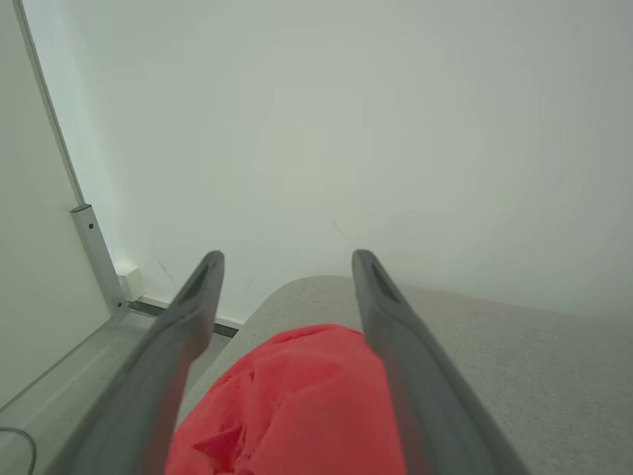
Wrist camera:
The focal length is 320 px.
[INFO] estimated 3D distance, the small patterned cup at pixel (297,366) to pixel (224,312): Not in this picture.
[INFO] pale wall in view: Y.
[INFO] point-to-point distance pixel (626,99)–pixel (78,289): 1013mm.
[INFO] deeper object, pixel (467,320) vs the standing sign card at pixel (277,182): No standing sign card visible.
